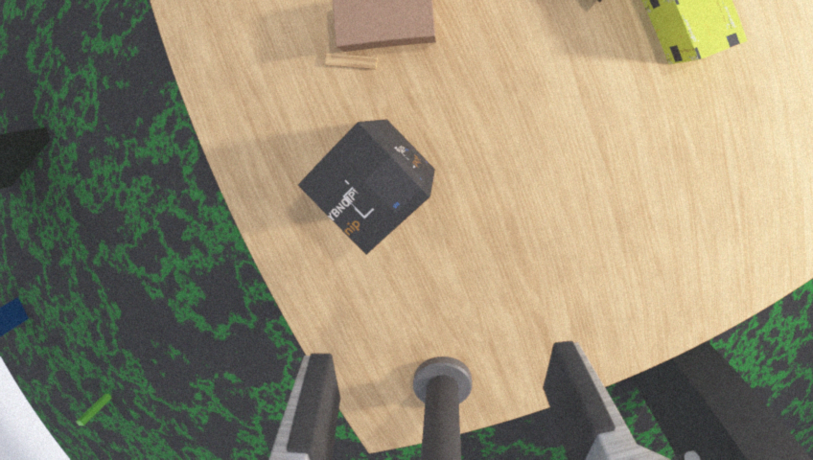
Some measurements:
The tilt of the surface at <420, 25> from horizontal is 0°.
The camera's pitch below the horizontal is 73°.
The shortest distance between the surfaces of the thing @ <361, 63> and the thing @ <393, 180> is 6.5cm.
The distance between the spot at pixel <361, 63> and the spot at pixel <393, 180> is 21.6cm.
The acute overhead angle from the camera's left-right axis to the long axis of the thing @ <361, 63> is 7°.
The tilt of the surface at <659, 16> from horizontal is 90°.
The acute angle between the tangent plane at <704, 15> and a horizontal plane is 0°.
